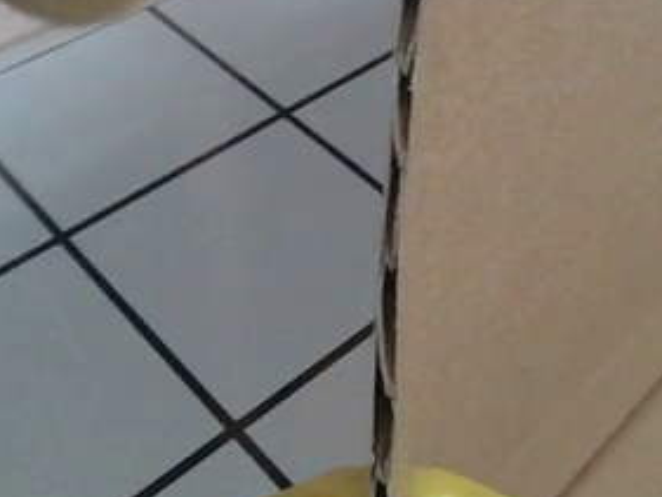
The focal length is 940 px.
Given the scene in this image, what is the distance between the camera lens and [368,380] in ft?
0.945

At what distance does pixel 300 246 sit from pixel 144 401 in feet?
0.249

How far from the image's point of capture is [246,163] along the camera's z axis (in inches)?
13.83

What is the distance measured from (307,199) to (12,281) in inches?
4.10

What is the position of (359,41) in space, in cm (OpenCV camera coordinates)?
(1.2, -9.0, 40.1)

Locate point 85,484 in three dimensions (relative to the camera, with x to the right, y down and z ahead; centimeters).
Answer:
(-6.8, 6.5, 26.8)

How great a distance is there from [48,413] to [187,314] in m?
0.052

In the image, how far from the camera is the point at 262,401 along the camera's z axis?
284 mm

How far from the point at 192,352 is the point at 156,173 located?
8.3 cm

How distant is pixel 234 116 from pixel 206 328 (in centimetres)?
10.3

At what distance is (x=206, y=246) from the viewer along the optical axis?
1.065ft

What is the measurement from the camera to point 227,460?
0.892 ft

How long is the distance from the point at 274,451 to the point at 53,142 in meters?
0.160

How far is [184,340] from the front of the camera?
0.299 m

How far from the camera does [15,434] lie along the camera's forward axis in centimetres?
27.8

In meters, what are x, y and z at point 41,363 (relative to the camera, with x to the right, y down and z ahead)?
(-0.089, 0.035, 0.294)

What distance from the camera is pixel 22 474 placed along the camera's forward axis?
10.61 inches

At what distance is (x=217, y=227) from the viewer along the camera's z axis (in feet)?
1.084
